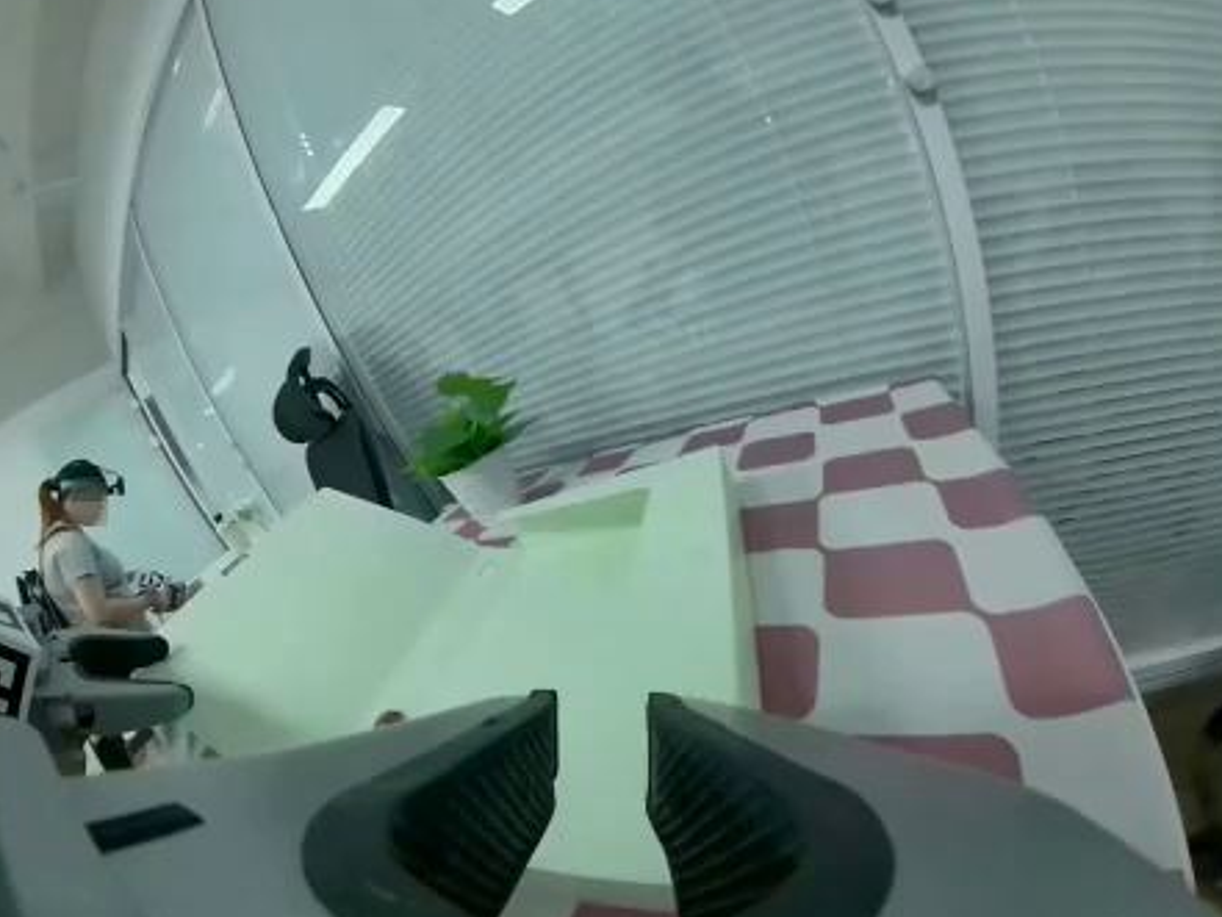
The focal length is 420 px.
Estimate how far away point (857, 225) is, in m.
0.399
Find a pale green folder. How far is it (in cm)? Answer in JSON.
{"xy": [356, 613], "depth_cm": 35.3}
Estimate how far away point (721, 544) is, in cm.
23.7
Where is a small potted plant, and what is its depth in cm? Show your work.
Pixel: (466, 450)
Opposite edges: (464, 507), (469, 374)
Apparent size = sqrt((469 - 464)^2 + (507 - 374)^2) = 133 px
Physical size ≈ 18.7 cm
Depth = focal length * physical size / apparent size = 420 * 18.7 / 133 = 59.1 cm
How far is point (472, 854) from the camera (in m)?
0.064
